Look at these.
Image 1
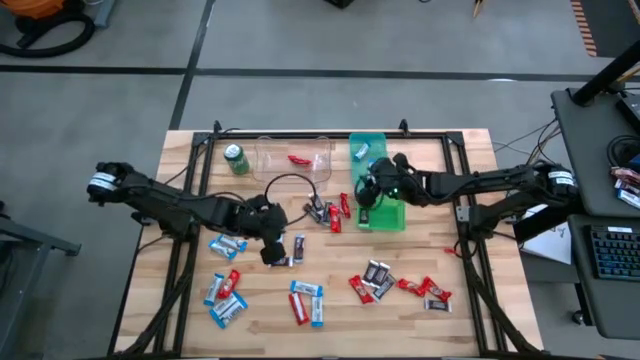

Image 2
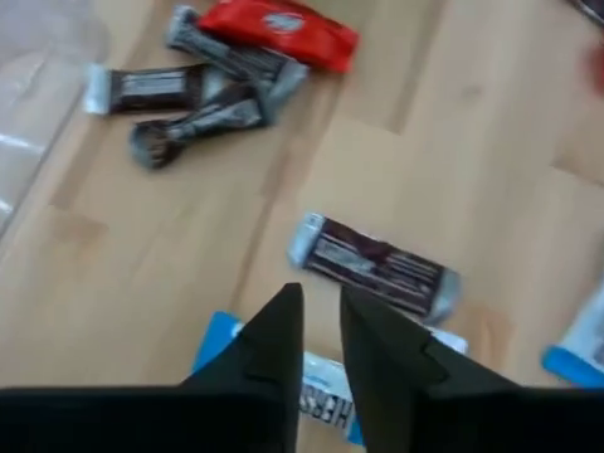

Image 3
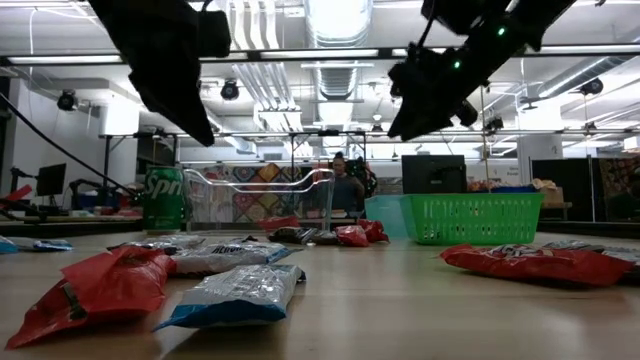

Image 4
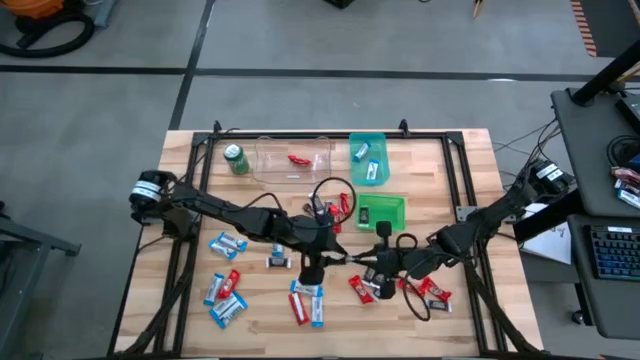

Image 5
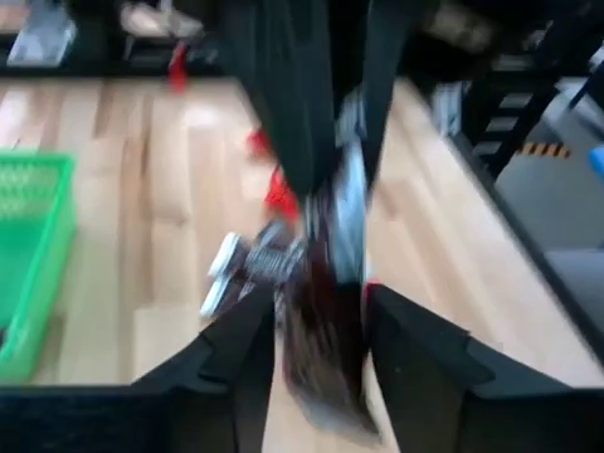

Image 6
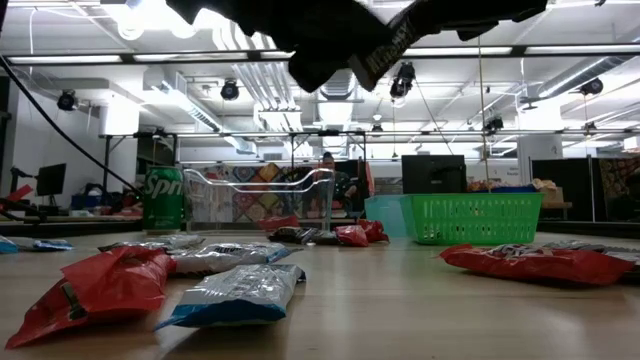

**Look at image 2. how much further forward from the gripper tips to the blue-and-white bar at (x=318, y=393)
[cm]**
6.3 centimeters.

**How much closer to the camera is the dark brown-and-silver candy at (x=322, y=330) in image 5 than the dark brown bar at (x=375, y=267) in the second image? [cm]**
10.3 centimeters.

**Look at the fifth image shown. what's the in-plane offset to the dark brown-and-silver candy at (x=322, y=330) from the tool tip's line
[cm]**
Left: 0.0 centimeters; down: 0.6 centimeters.

